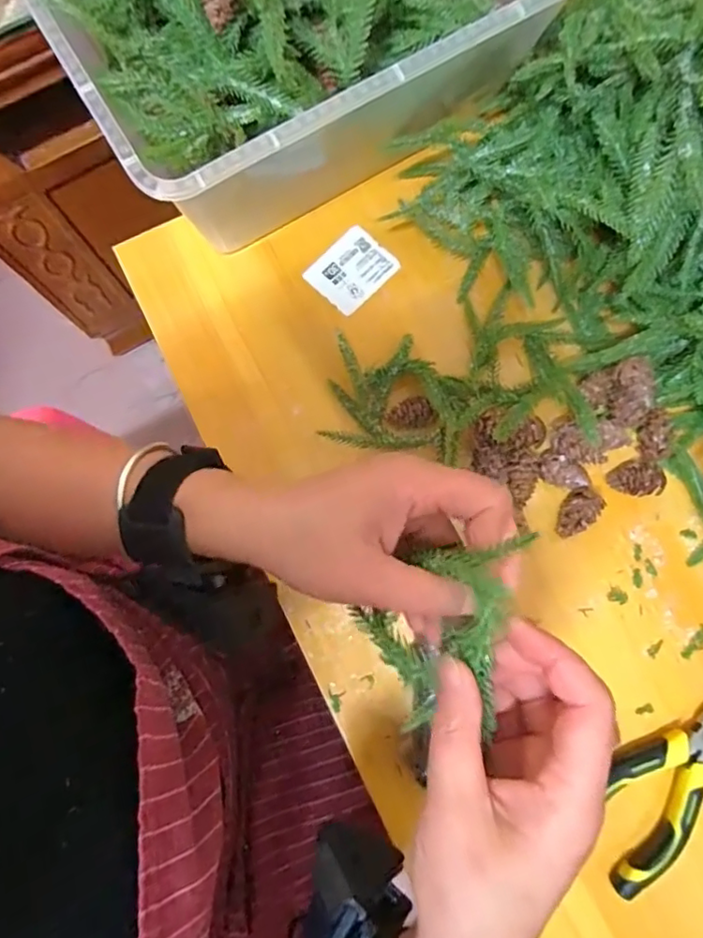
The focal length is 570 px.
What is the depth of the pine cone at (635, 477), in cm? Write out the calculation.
Endpoints: (605, 479), (666, 476)
Actual size ≈ 4.0 cm
Apparent size = √((666 - 605)² + (479 - 476)²) = 61 px
Depth = focal length · actual size / apparent size = 570 · 4.0 / 61 = 37.4 cm
